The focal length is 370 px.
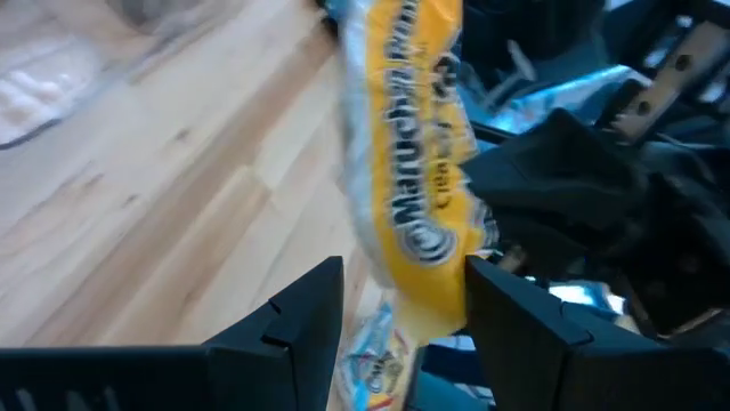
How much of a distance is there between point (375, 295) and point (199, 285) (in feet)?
0.83

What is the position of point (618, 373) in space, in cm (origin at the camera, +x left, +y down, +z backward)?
(-3.3, 2.2, -4.9)

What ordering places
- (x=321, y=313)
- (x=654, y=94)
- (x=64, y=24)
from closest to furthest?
(x=321, y=313)
(x=654, y=94)
(x=64, y=24)

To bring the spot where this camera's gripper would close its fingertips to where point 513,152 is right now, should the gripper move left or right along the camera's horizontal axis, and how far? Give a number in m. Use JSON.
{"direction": "right", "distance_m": 0.061}

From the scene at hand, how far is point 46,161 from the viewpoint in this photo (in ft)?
0.82

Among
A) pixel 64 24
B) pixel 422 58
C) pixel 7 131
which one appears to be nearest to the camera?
pixel 422 58

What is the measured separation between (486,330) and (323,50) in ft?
1.72

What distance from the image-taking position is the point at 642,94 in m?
0.17

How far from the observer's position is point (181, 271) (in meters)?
0.31

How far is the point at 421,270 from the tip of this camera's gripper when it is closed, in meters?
0.006

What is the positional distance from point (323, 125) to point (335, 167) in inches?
2.35

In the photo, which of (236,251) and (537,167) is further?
(236,251)

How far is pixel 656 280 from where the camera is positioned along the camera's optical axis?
17.9cm

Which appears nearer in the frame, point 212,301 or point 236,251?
point 212,301

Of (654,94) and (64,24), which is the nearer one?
(654,94)

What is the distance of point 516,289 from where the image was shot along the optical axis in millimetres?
81

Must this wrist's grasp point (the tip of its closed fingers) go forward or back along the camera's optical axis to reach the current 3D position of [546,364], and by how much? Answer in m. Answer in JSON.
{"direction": "back", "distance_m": 0.045}

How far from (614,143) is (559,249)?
0.186 feet

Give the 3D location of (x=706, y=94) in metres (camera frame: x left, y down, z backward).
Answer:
(-0.145, -0.049, -0.157)

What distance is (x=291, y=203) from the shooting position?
42.4cm

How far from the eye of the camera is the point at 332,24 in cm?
56.7

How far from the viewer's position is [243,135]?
39.0cm

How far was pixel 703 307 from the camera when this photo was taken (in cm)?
16.2

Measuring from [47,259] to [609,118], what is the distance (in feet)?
1.13

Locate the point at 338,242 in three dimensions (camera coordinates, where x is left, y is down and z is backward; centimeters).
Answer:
(3.9, 4.2, -47.3)

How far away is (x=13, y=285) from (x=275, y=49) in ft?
1.16

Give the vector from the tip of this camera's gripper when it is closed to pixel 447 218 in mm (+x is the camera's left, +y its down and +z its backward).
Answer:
(-14, -16, -3)
